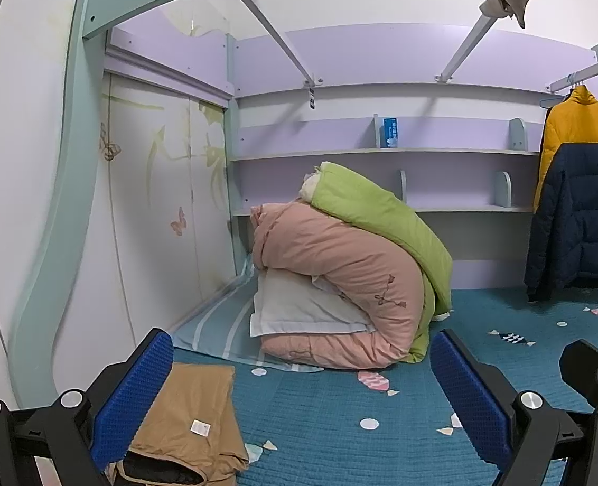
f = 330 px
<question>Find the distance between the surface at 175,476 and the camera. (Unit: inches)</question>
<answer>About 16.6 in.</answer>
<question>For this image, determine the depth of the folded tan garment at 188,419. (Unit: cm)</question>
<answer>About 50.7 cm.</answer>
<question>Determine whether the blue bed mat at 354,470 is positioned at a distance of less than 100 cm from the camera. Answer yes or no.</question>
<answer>Yes.</answer>
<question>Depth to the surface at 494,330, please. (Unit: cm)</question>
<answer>About 97.8 cm.</answer>
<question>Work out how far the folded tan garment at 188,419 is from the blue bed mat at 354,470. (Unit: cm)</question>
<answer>About 34.3 cm.</answer>
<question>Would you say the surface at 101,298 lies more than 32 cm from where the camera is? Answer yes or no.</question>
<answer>Yes.</answer>
